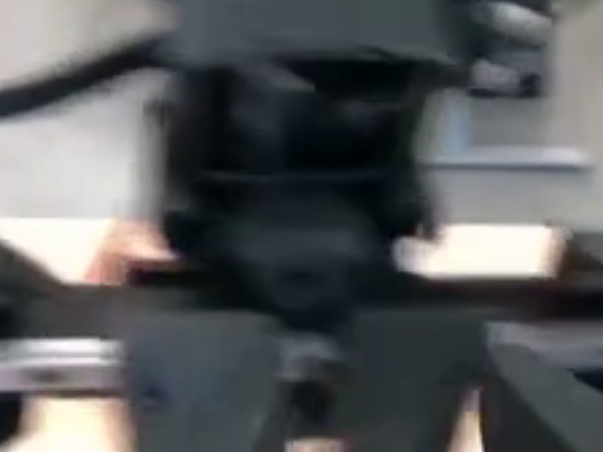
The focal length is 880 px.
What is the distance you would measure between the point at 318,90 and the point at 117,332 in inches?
2.31

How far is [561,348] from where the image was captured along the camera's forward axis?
0.625 feet

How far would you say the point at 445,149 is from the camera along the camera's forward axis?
93.16 inches

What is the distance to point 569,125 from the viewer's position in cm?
243.8

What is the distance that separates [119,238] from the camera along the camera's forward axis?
0.769 metres

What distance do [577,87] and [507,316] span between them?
2576 millimetres

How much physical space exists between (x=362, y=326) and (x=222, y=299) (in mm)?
28

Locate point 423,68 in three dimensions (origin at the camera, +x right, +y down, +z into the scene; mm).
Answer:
(22, -28, 156)

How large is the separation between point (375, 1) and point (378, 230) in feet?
0.156

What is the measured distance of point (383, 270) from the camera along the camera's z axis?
17.1 cm

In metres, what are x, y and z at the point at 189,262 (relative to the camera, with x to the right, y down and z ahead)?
(-0.022, 0.007, 0.173)

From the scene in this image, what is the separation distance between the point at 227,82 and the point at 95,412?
19.48 inches

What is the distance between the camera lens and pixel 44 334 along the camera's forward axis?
0.177 meters

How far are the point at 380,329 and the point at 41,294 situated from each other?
2.74 inches

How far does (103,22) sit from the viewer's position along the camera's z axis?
3084mm

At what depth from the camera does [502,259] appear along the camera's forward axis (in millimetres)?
709

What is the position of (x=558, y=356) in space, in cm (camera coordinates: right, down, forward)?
(5.7, 2.9, 19.1)

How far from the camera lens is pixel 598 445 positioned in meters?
0.077
